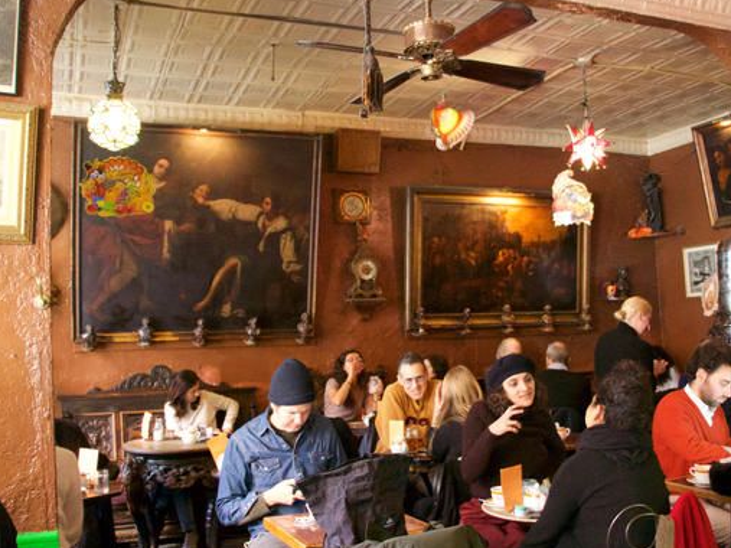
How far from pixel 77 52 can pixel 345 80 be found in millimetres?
2529

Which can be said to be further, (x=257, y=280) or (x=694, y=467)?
(x=257, y=280)

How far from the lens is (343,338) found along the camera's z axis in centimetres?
944

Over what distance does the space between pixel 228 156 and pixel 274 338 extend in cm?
209

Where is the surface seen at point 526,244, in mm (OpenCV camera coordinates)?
(2097, -383, 10220)

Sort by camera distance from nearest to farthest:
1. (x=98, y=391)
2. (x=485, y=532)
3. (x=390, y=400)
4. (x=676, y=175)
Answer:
(x=485, y=532), (x=390, y=400), (x=98, y=391), (x=676, y=175)

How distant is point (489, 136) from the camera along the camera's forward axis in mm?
10101

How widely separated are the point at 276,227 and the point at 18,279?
5262mm

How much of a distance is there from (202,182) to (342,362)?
2.55 metres

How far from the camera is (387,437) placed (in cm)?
637

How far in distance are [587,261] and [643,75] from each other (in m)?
3.02

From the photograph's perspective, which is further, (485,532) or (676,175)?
(676,175)

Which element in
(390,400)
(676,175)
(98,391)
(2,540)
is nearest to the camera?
(2,540)

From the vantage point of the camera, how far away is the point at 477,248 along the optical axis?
9958 millimetres

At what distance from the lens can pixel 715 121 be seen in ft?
29.4

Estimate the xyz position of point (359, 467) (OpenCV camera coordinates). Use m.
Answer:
(-0.02, 0.79, 3.25)

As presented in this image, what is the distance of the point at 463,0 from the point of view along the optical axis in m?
6.12

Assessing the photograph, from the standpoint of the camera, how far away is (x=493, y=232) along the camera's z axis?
10.0 metres

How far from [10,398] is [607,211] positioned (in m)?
8.63

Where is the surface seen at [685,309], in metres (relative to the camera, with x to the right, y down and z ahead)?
(4.23, 0.47, 10.31)

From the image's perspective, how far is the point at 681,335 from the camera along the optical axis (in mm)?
10368

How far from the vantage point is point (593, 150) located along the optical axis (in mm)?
6805

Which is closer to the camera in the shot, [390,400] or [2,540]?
[2,540]
